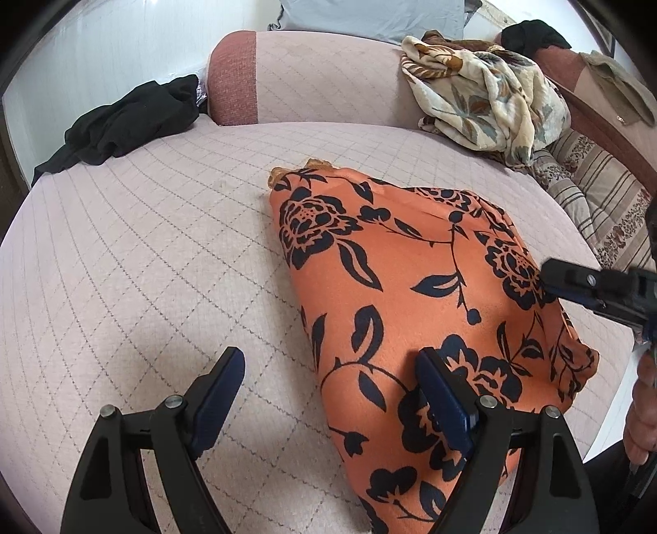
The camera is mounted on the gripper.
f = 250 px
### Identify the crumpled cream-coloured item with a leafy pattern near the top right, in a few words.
A bunched-up patterned cloth

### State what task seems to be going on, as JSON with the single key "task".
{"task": "picking up or handling the orange floral pillow on the quilted seat"}

### Please tell me the depth of the bolster @ (312,78) as seen from the camera. Use meters. Format: JSON
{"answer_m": 0.389}

### Which is closer to the camera if you compare the small garment @ (415,312) and the spot @ (136,263)? Format: JSON
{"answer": "small garment"}

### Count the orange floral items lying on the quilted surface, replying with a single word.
One

### Is it more than 0.04 m from the camera to the spot at pixel (388,457)? Format: JSON
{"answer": true}

